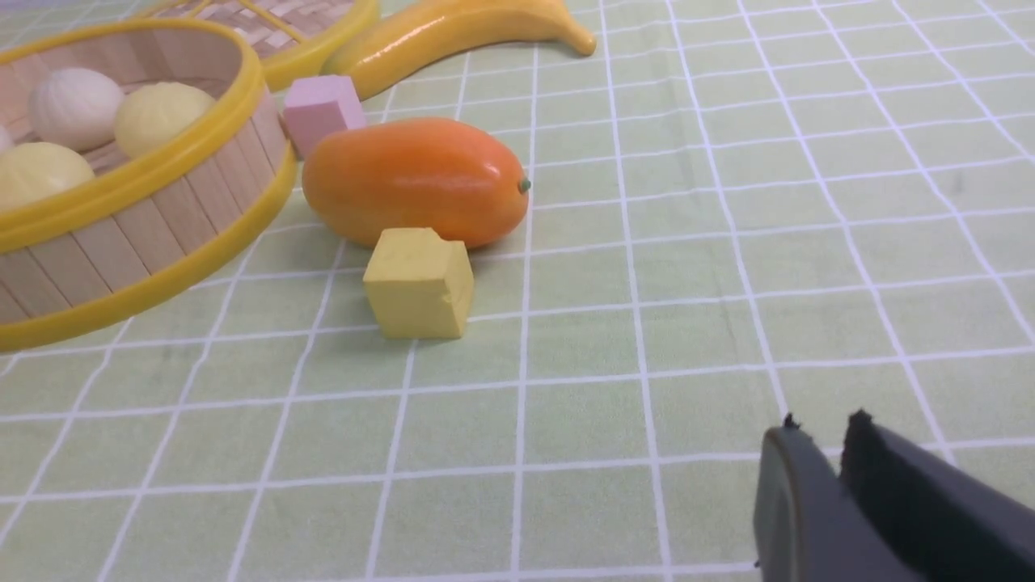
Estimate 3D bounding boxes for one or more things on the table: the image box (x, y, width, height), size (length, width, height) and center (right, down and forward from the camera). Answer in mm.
- yellow block: [363, 228, 111, 111], [37, 33, 33], [-39, -1, 313] mm

